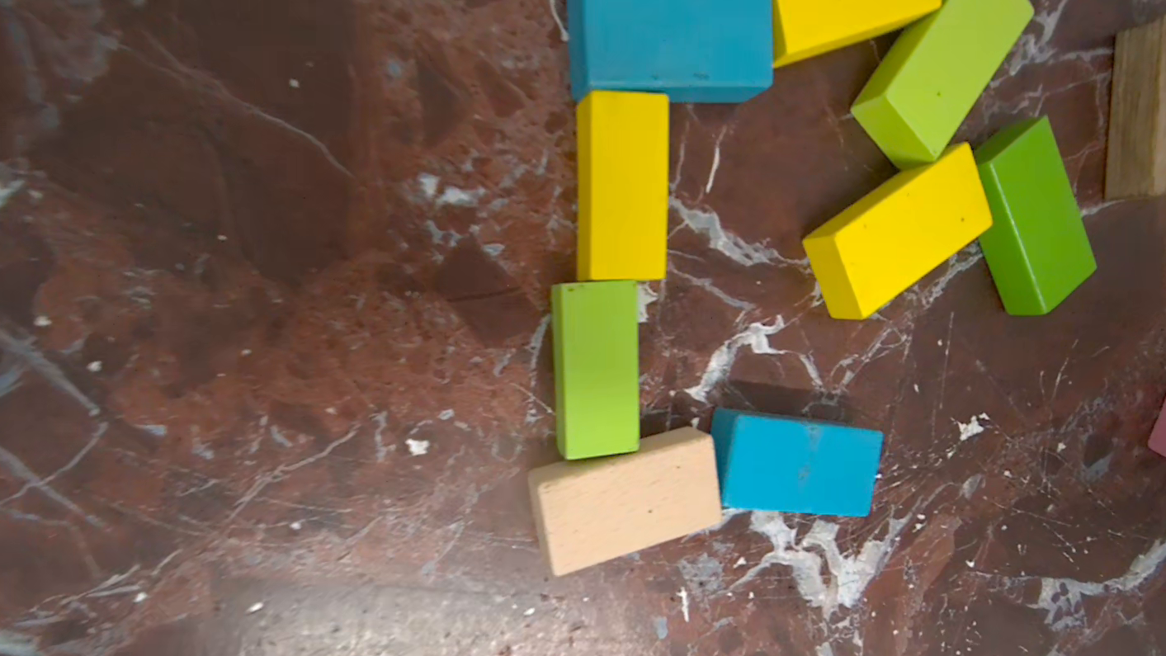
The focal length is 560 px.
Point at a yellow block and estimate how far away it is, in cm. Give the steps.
Position in the image: (920, 217)
Edges: (820, 287), (980, 181)
Size in pixels = √((980 - 820)² + (287 - 181)²) = 192 px
True size ≈ 6.3 cm
Distance from the camera = focal length × true size / size in pixels = 560 × 6.3 / 192 = 18.4 cm
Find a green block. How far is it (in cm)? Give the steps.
Position in the image: (926, 87)
Edges: (906, 30), (987, 84)
Size in pixels = √((987 - 906)² + (84 - 30)²) = 97 px
True size ≈ 3.3 cm
Distance from the camera = focal length × true size / size in pixels = 560 × 3.3 / 97 = 19.1 cm
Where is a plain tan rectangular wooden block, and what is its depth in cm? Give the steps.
Position in the image: (623, 502)
Edges: (537, 525), (716, 475)
Size in pixels = √((716 - 537)² + (525 - 475)²) = 186 px
True size ≈ 6.2 cm
Distance from the camera = focal length × true size / size in pixels = 560 × 6.2 / 186 = 18.7 cm
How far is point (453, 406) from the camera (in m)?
0.173
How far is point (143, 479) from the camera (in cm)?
15.5
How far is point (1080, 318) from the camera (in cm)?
23.1
